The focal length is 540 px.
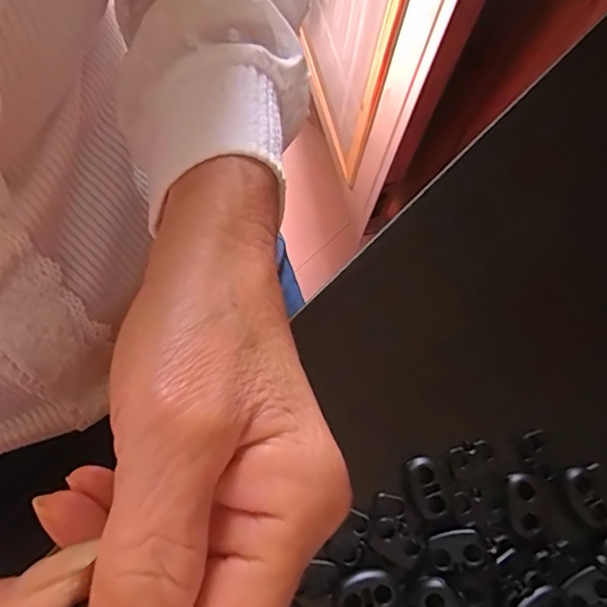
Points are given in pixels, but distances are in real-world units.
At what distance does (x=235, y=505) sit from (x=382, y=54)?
561 millimetres

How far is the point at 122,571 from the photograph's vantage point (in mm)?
109

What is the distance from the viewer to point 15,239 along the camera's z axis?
231 millimetres

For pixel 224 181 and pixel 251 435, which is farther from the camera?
pixel 224 181

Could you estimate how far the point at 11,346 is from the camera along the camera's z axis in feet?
0.85

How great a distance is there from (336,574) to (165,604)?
0.283ft

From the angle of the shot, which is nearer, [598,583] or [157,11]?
[598,583]

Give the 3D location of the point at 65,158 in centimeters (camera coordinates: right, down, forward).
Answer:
(-10.9, -6.6, 24.6)

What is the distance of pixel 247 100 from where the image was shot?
0.18 meters

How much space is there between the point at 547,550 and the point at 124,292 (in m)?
0.23

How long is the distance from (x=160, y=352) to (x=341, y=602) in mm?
109

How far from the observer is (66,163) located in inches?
9.69

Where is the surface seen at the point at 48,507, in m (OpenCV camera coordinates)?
(-0.070, 0.056, 0.148)

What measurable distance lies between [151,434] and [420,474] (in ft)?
0.36

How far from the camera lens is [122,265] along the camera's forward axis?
0.29 metres

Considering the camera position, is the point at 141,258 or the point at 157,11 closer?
the point at 157,11

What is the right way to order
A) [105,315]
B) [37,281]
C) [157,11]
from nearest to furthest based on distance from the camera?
[157,11] < [37,281] < [105,315]

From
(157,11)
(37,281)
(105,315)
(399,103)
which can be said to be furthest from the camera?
(399,103)

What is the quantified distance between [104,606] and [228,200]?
0.11 meters

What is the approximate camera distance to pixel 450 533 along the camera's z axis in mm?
184

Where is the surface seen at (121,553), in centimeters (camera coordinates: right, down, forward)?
(-3.7, 5.1, 10.9)

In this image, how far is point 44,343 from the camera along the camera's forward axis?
0.27m

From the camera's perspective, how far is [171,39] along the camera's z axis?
7.83 inches
